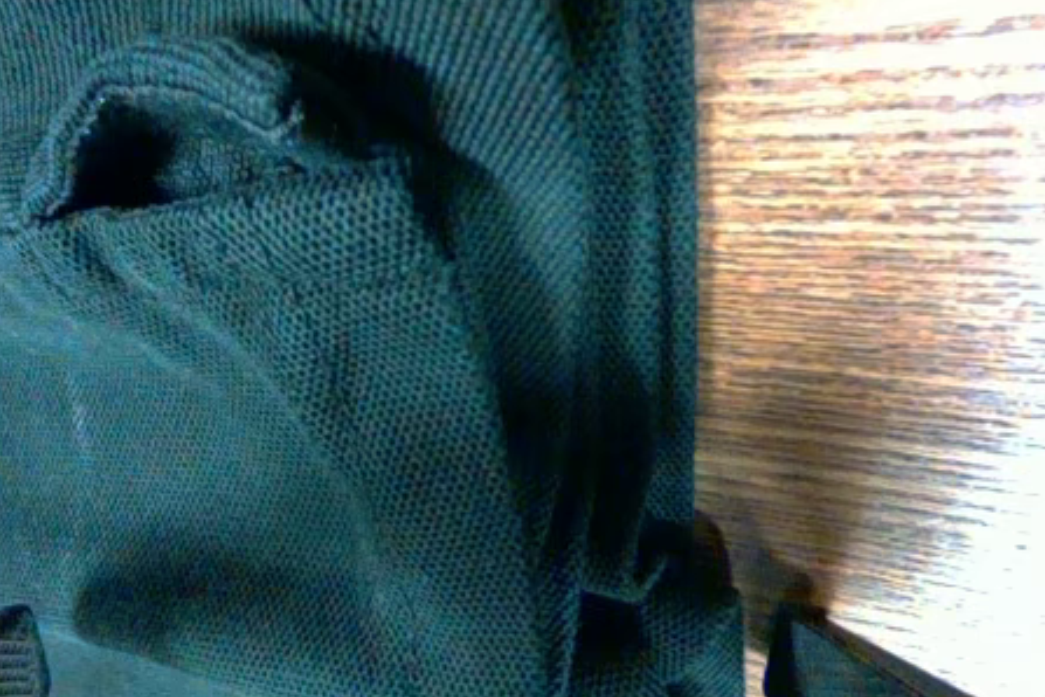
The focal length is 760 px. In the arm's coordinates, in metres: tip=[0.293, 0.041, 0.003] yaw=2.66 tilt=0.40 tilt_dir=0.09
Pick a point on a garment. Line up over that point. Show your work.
Garment: at (190, 235)
Spot straight below the gripper: (423, 648)
Gap right in the picture ~ -0.026 m
Gap up in the picture ~ 0.051 m
Picture right, in the arm's axes = (cos(yaw), sin(yaw)) = (cos(2.66), sin(2.66)) = (-0.886, 0.463)
Picture up, in the arm's axes = (-sin(yaw), cos(yaw)) = (-0.463, -0.886)
Move = gap right * picture right + gap up * picture up = -0.026 * (-0.886, 0.463) + 0.051 * (-0.463, -0.886) = (-0.001, -0.057) m
Goal = tip + move = (0.293, 0.041) + (-0.001, -0.057) = (0.292, -0.016) m
Distance to move = sqrt((-0.001)**2 + (-0.057)**2) = 0.057 m
Already lined up (within 0.02 m)? 0.057 >= 0.02, so no
